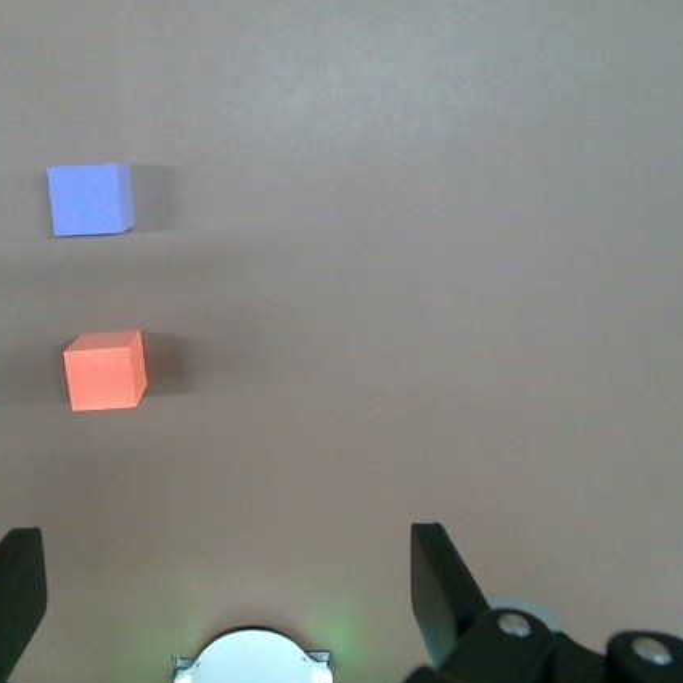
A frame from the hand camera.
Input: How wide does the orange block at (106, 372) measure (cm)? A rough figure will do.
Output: Approx. 7 centimetres
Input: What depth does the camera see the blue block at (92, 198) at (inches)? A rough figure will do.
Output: Approx. 22 inches
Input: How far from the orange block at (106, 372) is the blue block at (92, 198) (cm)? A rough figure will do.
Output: Approx. 16 centimetres
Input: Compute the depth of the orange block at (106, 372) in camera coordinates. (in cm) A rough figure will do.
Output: Approx. 59 centimetres
